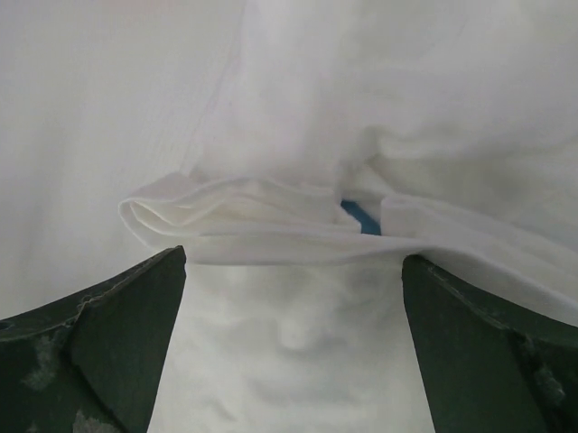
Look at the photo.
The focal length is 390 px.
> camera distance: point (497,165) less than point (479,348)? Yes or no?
No.
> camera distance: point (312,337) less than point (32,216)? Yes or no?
Yes.
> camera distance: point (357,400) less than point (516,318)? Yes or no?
No.
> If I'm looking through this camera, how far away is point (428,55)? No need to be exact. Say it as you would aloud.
Six inches.
